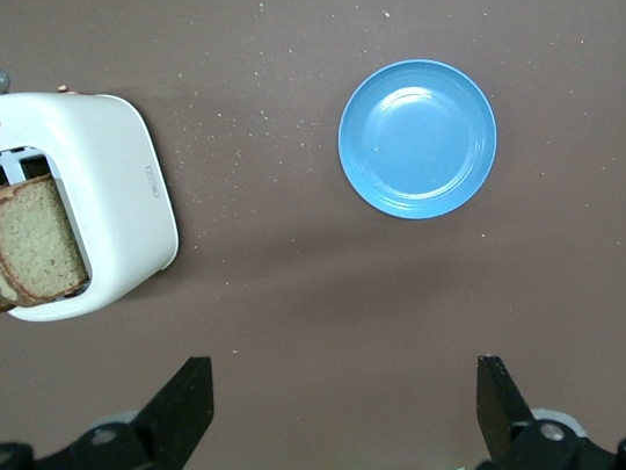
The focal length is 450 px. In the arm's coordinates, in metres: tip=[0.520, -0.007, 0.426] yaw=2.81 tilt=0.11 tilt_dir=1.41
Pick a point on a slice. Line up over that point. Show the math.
Slice: at (42, 267)
Spot straight below the gripper: (360, 181)
Gap right in the picture ≈ -0.289 m
Gap up in the picture ≈ -0.046 m
Picture right, in the arm's axes = (cos(yaw), sin(yaw)) = (cos(2.81), sin(2.81)) = (-0.946, 0.326)
Picture up, in the arm's axes = (-sin(yaw), cos(yaw)) = (-0.326, -0.946)
Move = gap right · picture right + gap up · picture up = -0.289 · (-0.946, 0.326) + (-0.046) · (-0.326, -0.946) = (0.288, -0.051) m
New position = tip + move = (0.520, -0.007) + (0.288, -0.051) = (0.808, -0.058) m
Distance to move = √(0.288² + (-0.051)²) = 0.292 m
Lined up to begin with (within 0.02 m)? 0.292 ≥ 0.02, so no
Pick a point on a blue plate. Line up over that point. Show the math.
Blue plate: at (419, 130)
Spot straight below the gripper: (360, 181)
Gap right in the picture ≈ 0.076 m
Gap up in the picture ≈ 0.062 m
Picture right, in the arm's axes = (cos(yaw), sin(yaw)) = (cos(2.81), sin(2.81)) = (-0.946, 0.326)
Picture up, in the arm's axes = (-sin(yaw), cos(yaw)) = (-0.326, -0.946)
Move = gap right · picture right + gap up · picture up = 0.076 · (-0.946, 0.326) + 0.062 · (-0.326, -0.946) = (-0.092, -0.034) m
New position = tip + move = (0.520, -0.007) + (-0.092, -0.034) = (0.428, -0.041) m
Distance to move = √((-0.092)² + (-0.034)²) = 0.098 m
Lined up to begin with (within 0.02 m)? 0.098 ≥ 0.02, so no
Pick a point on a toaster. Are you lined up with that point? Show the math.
Toaster: at (91, 139)
Spot straight below the gripper: (360, 181)
Gap right in the picture ≈ -0.264 m
Gap up in the picture ≈ 0.066 m
Picture right, in the arm's axes = (cos(yaw), sin(yaw)) = (cos(2.81), sin(2.81)) = (-0.946, 0.326)
Picture up, in the arm's axes = (-sin(yaw), cos(yaw)) = (-0.326, -0.946)
Move = gap right · picture right + gap up · picture up = -0.264 · (-0.946, 0.326) + 0.066 · (-0.326, -0.946) = (0.228, -0.148) m
New position = tip + move = (0.520, -0.007) + (0.228, -0.148) = (0.748, -0.155) m
Distance to move = √(0.228² + (-0.148)²) = 0.272 m
Lined up (within 0.02 m)? 0.272 ≥ 0.02, so no
